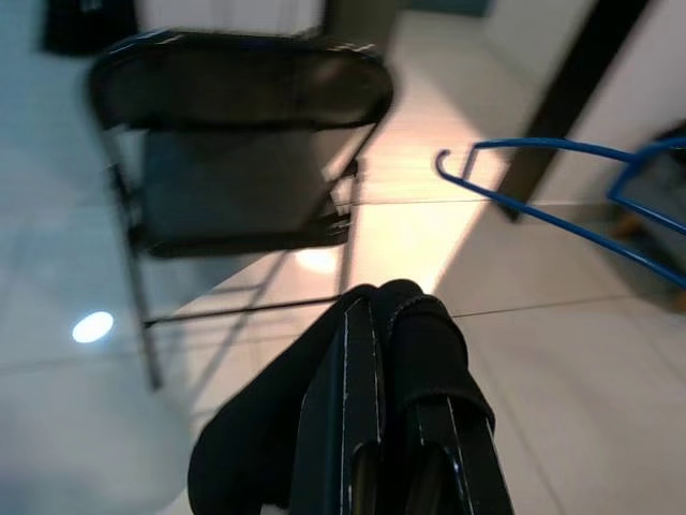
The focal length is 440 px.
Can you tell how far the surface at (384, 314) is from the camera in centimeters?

9.0 centimetres from the camera.

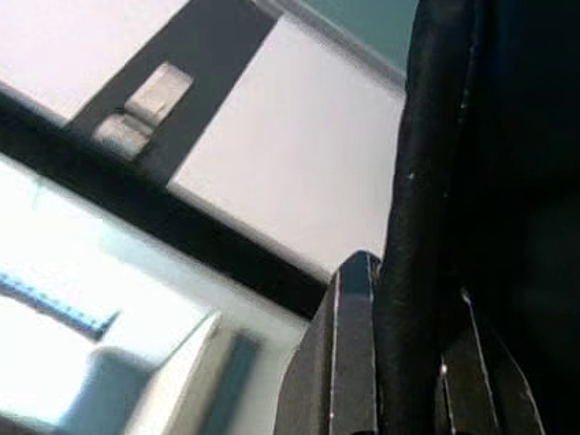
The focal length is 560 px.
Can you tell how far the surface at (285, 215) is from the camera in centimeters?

111.0 centimetres from the camera.

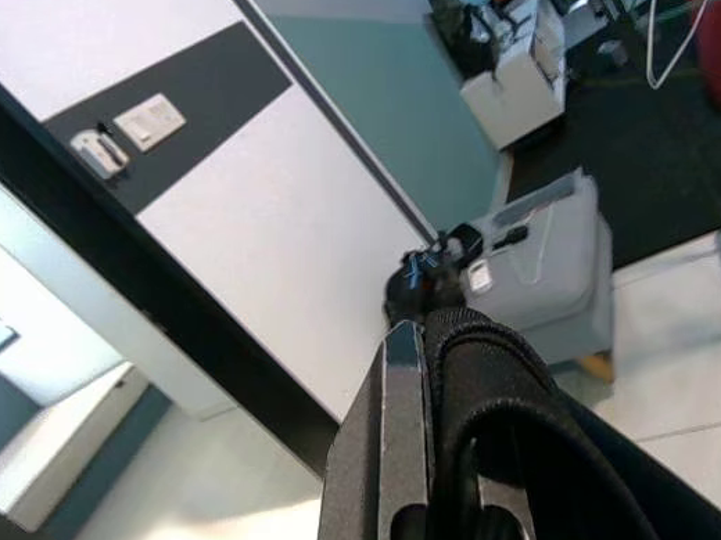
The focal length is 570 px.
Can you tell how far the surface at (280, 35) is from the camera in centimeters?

147.8 centimetres from the camera.

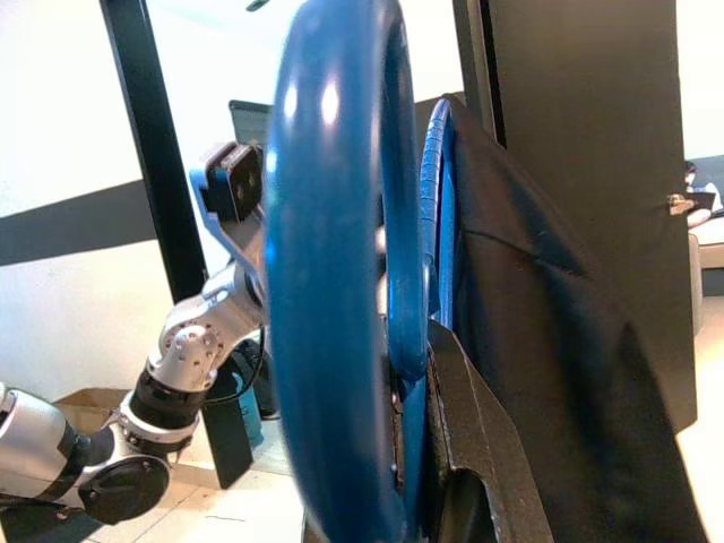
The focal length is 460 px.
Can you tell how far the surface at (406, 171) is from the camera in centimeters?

6.9 centimetres from the camera.

